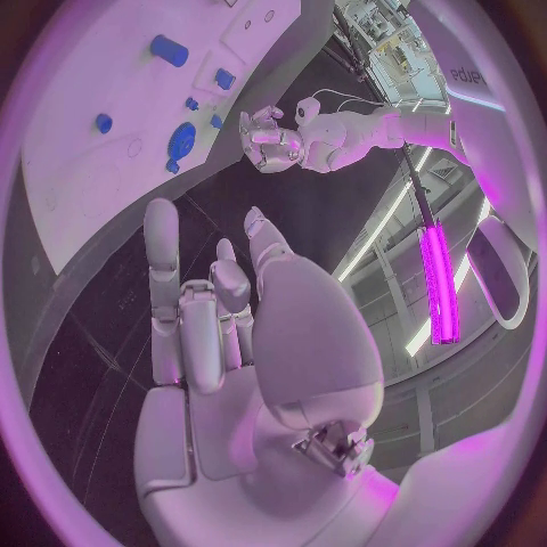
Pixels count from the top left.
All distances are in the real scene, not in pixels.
Straight-line distance, pixel (150, 187) to pixel (385, 173): 65.8 inches.
Between pixel (385, 173) and pixel (235, 133), the object deeper in the scene is pixel (385, 173).
Out of pixel (150, 187) and pixel (344, 173), the one further from the camera is pixel (344, 173).
The distance from the camera to pixel (327, 182) is 40.9 inches.
